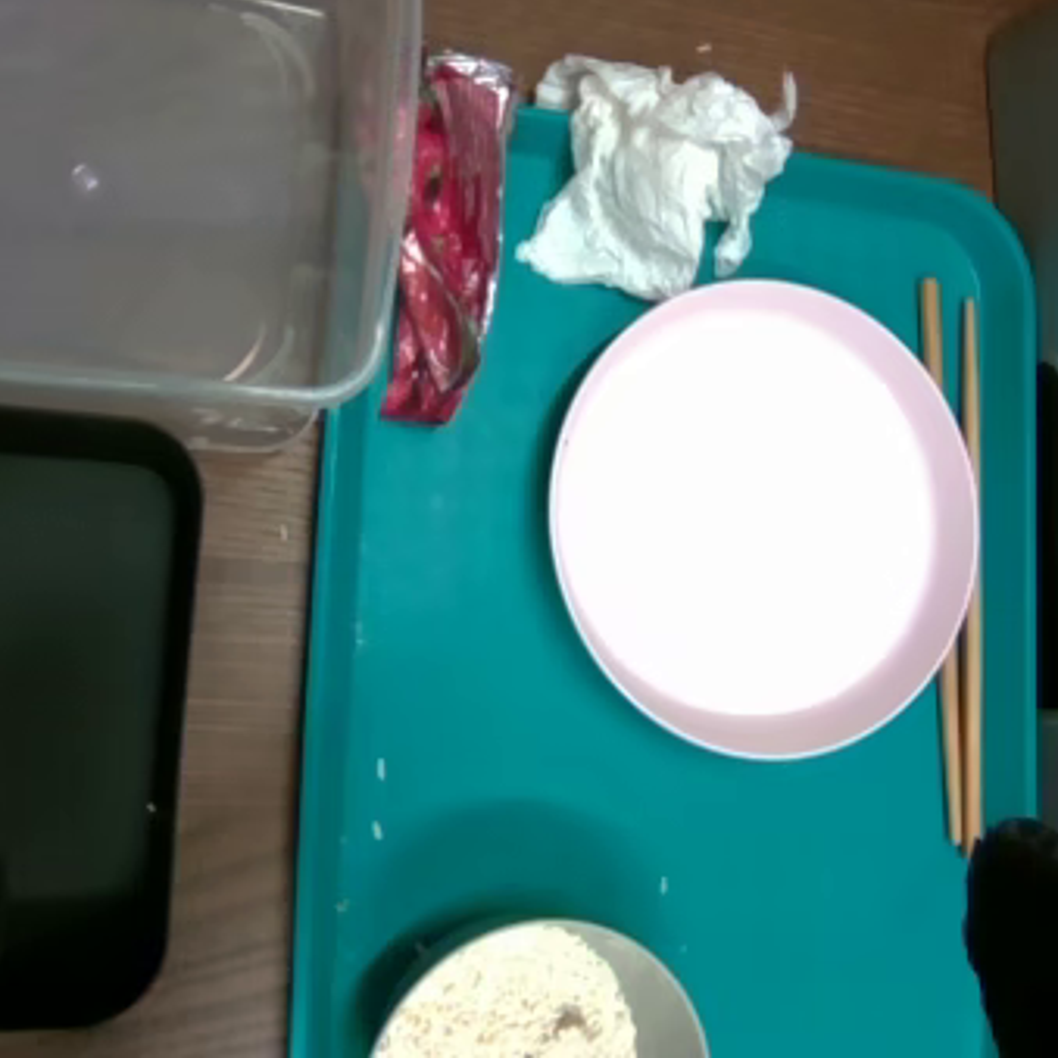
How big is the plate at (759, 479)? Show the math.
Physical size: about 18.9 cm
Edges: (764, 282), (764, 756)
Size in pixels = 756 - 282 = 474 px
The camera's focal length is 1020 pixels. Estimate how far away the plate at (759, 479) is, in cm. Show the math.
Distance = focal length * physical size / size in pixels = 1020 * 18.9 / 474 = 40.7 cm
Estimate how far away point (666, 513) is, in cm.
40.6
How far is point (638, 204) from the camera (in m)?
0.386
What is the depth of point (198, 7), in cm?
37.8
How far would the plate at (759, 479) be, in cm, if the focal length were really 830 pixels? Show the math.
Distance = focal length * physical size / size in pixels = 830 * 18.9 / 474 = 33.1 cm
